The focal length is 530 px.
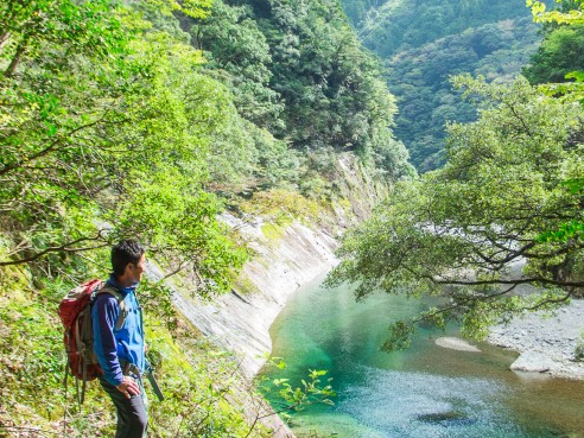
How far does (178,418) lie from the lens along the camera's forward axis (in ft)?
20.1

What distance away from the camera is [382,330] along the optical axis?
70.5ft

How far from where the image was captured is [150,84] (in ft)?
17.7

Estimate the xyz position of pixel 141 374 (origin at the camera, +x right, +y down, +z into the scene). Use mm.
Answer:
(-1046, 1075, 4037)

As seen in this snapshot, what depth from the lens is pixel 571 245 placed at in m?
8.77

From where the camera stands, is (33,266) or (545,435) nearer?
(33,266)

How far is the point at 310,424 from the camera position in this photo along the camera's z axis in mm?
13099

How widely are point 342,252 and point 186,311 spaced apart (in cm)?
461

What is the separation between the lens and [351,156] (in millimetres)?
49349

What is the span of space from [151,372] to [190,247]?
65.1 inches

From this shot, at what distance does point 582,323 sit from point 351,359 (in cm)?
833

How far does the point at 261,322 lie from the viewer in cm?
2152

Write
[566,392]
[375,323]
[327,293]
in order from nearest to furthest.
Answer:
[566,392]
[375,323]
[327,293]

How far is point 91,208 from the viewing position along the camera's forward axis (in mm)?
5305

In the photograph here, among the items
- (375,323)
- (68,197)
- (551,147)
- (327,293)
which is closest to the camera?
(68,197)

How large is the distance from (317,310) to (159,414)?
1945cm

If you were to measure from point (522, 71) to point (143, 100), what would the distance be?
33.2 meters

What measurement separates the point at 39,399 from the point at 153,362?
45.4 inches

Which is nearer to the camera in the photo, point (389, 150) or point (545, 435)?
point (545, 435)

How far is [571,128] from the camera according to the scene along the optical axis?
1428 centimetres

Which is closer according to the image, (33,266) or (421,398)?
(33,266)

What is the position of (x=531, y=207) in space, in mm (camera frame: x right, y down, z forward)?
(4278, -255, 9160)

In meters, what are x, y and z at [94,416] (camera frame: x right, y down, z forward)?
(-2.05, 2.03, 6.06)
